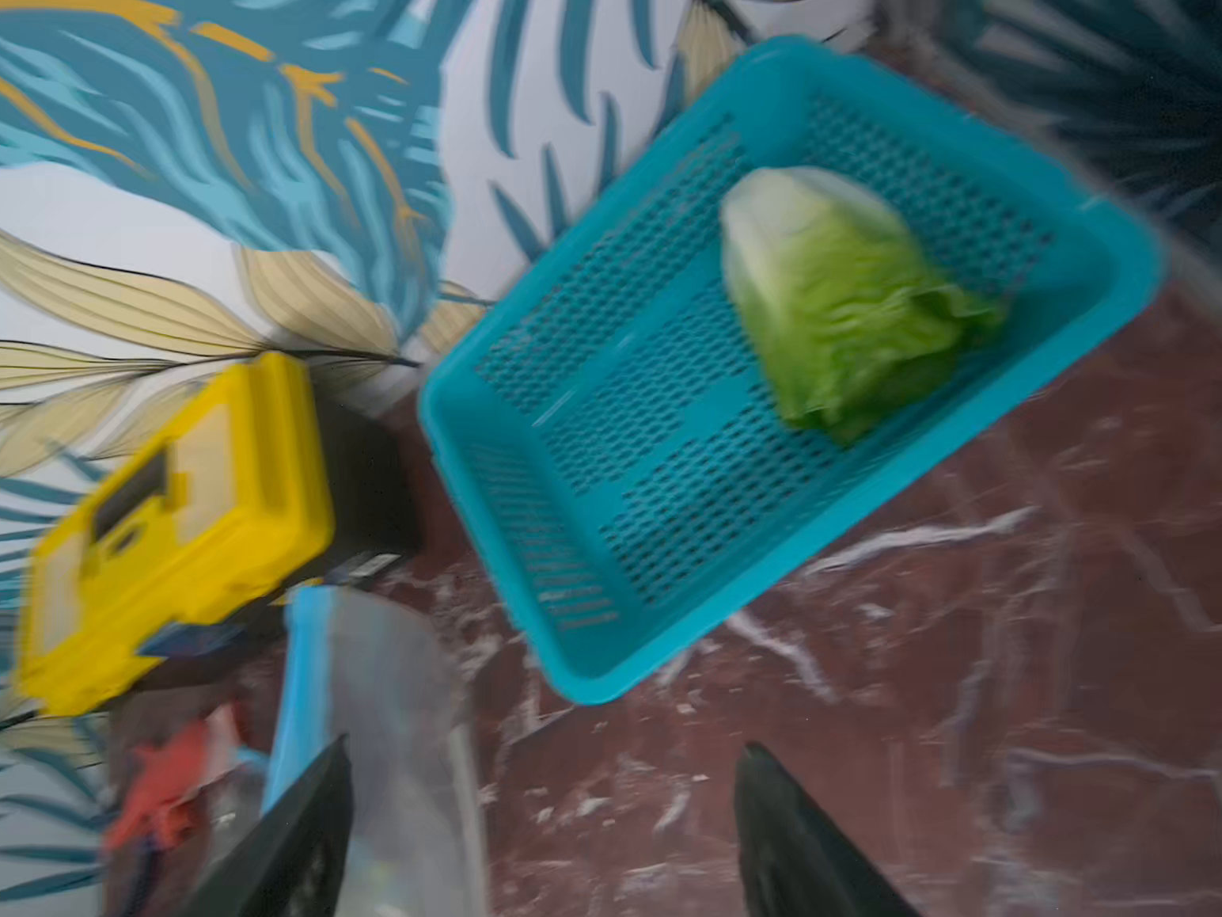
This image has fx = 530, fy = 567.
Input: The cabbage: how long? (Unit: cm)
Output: Along its longest axis, the cabbage measures 17.3 cm.
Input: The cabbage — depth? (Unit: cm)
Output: The camera is separated from the cabbage by 28.8 cm.
